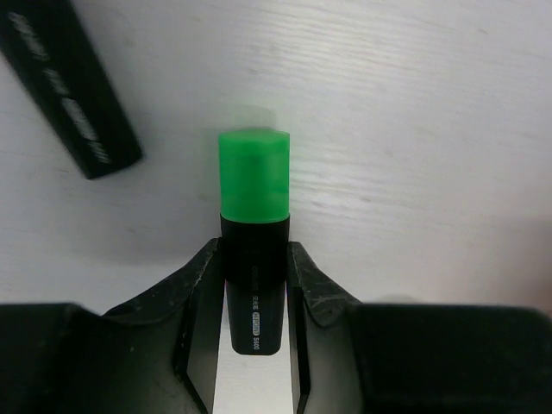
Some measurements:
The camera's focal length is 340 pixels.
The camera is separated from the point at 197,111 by 5.0 inches.
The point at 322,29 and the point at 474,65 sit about 2.5 inches from each other.
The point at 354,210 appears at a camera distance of 6.0 inches.
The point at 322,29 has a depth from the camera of 4.7 inches.
